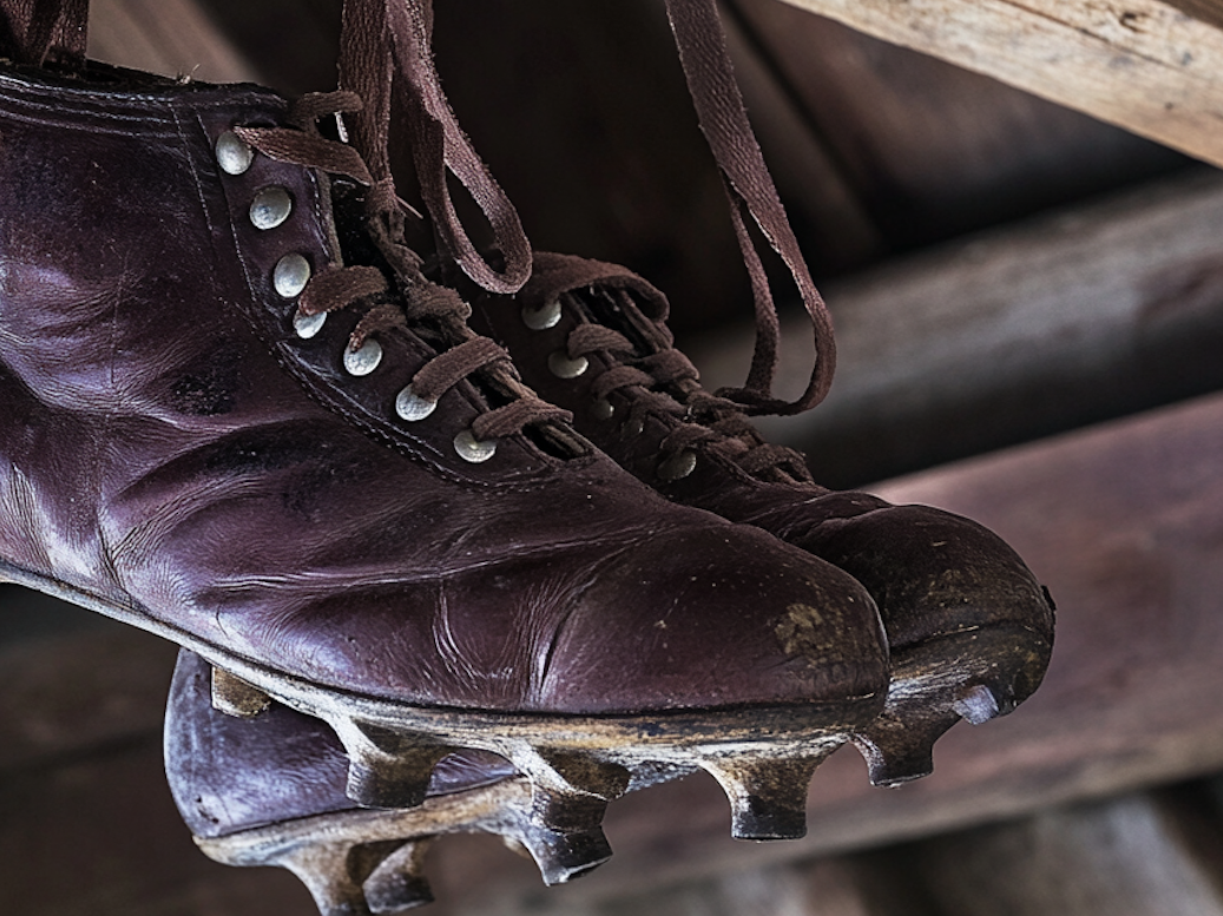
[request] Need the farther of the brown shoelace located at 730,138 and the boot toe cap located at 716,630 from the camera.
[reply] brown shoelace
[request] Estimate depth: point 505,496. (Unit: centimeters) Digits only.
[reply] 59.0
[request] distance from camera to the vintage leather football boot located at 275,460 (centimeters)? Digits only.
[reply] 60.0
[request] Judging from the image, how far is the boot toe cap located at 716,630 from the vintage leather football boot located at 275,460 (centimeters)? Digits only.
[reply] 11.6
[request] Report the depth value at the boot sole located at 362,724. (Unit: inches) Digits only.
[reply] 22.9
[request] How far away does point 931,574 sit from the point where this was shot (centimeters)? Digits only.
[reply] 58.4
